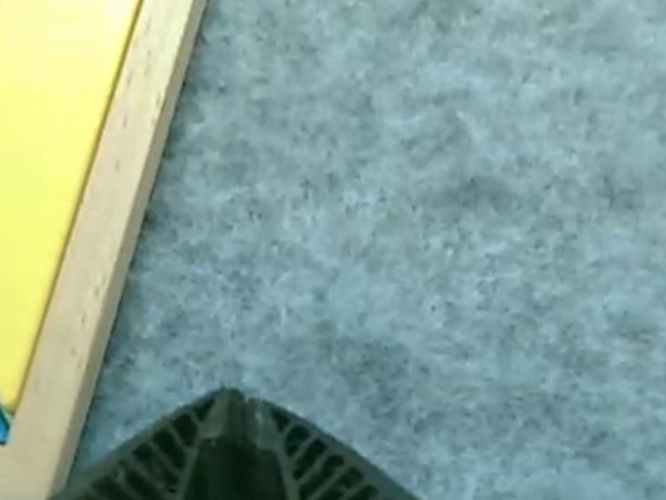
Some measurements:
> Point x=199, y=453 and point x=428, y=435: distance? [inches]
About 1.8 in.
> Point x=281, y=96 and point x=444, y=450: distance? [inches]
About 2.7 in.
> Point x=489, y=442 and point x=323, y=37: distance? [inches]
About 3.1 in.
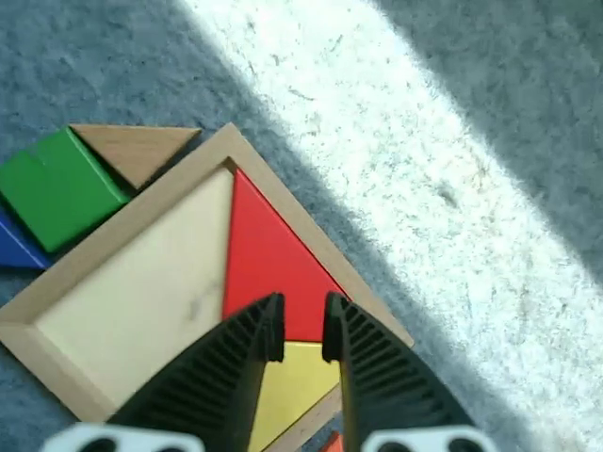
> Point x=566, y=189 and point x=175, y=220: distance? [inches]
About 6.7 in.
> Point x=51, y=160 and point x=65, y=379: distance? [inches]
About 3.2 in.
> Point x=187, y=352 and point x=381, y=282: distance? [inches]
About 4.1 in.
